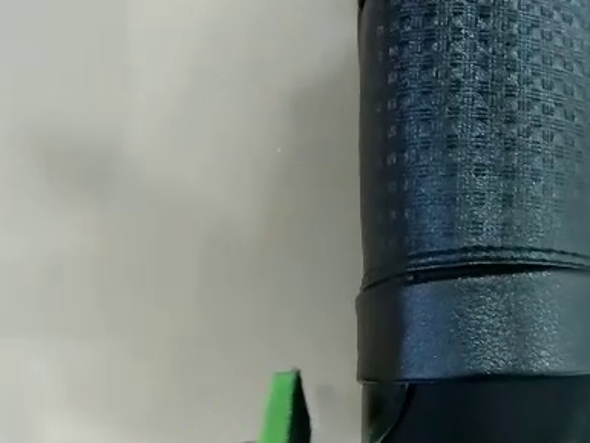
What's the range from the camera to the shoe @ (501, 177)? 105 mm
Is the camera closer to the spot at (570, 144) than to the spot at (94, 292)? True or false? true
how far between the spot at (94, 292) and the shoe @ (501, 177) 162 mm
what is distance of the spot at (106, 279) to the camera 206 mm
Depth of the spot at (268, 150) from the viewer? 179 mm
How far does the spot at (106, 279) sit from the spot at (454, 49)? 154 mm
